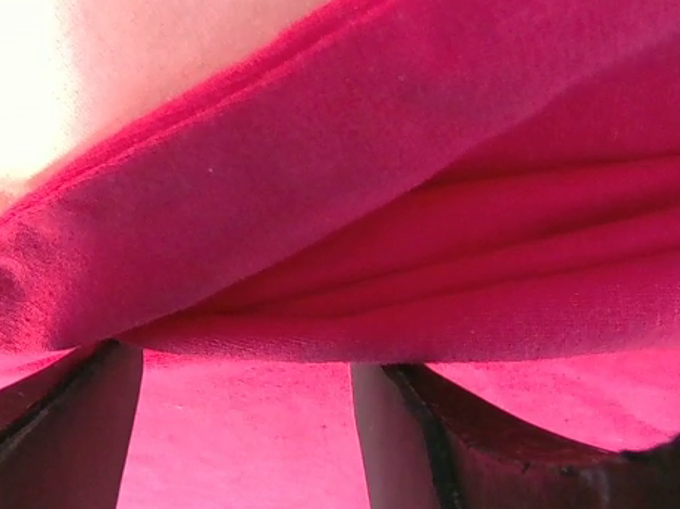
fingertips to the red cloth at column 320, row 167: 74mm
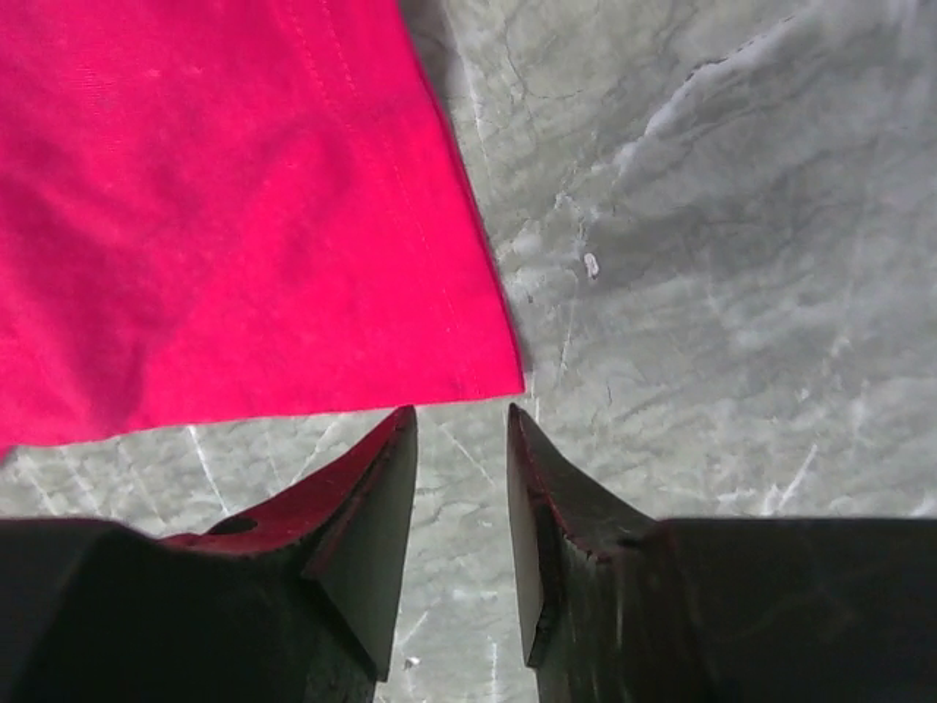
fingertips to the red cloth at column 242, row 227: 86mm
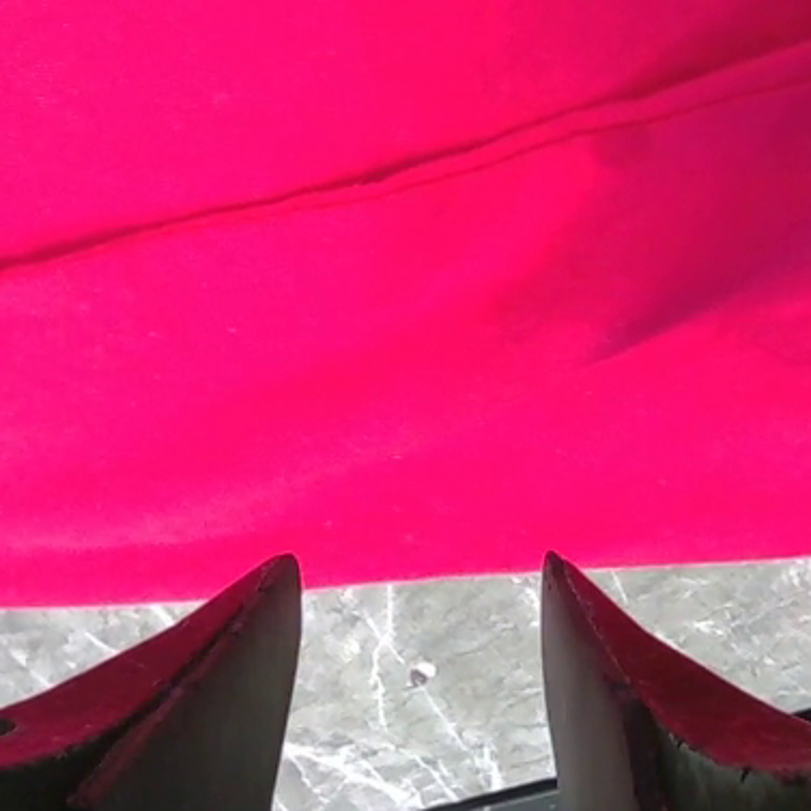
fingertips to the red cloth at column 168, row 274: 86mm
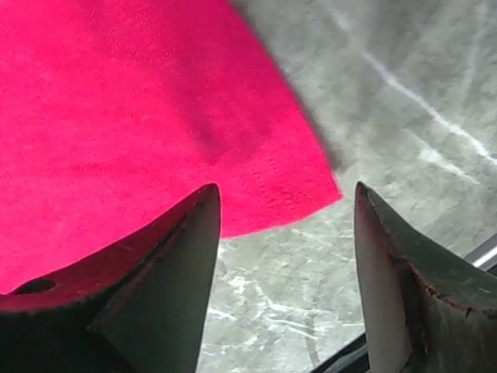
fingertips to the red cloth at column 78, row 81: 66mm
